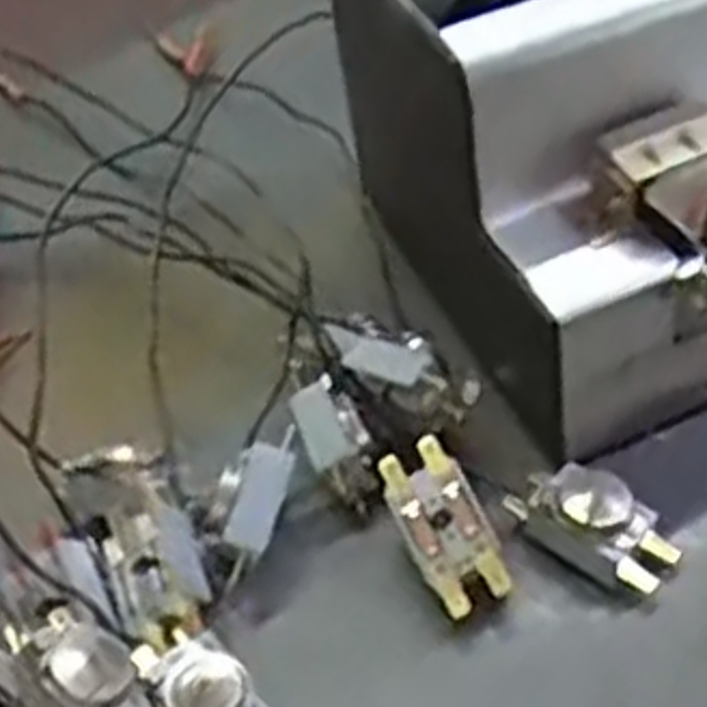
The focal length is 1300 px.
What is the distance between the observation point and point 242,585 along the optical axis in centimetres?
45.5

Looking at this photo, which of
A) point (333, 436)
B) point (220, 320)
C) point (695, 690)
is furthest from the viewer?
point (220, 320)

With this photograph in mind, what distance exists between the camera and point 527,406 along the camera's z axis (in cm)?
48.0

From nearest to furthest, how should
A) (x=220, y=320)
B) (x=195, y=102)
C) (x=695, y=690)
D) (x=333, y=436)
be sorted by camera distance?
(x=695, y=690), (x=333, y=436), (x=220, y=320), (x=195, y=102)

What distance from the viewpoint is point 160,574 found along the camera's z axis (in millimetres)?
438

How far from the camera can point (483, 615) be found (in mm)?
434

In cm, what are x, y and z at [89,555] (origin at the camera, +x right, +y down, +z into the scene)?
(-8.7, 6.6, 44.3)

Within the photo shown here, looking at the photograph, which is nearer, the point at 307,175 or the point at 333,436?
the point at 333,436

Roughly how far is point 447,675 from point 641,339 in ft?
0.421

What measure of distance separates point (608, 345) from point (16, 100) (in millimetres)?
368

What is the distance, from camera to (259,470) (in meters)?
0.450

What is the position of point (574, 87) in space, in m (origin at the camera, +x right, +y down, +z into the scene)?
(0.080, -0.097, 0.462)

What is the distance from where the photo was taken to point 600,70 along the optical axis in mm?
456

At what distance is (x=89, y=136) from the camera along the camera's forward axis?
2.087 feet

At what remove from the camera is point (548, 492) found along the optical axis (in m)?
0.436

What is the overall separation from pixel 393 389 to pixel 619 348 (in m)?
0.081

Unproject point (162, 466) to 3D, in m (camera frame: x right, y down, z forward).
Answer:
(-0.067, 0.040, 0.468)

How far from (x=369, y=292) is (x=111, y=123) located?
0.167m

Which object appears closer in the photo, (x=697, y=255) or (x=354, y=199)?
(x=697, y=255)

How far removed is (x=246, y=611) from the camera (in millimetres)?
446

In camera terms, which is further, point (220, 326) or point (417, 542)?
point (220, 326)

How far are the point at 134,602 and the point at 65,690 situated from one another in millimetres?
53

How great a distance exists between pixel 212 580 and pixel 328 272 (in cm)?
17.3
